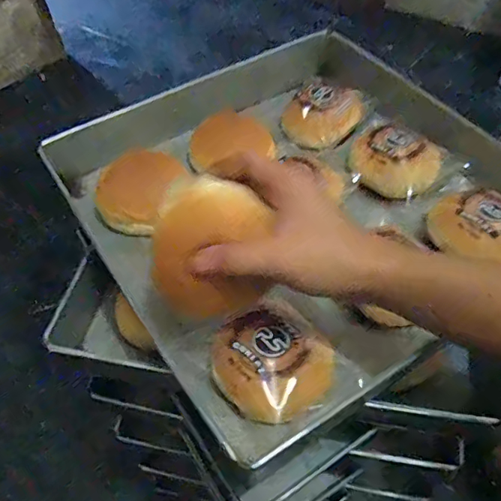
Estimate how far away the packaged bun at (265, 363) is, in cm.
39.7
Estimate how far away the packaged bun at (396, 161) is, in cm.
54.7
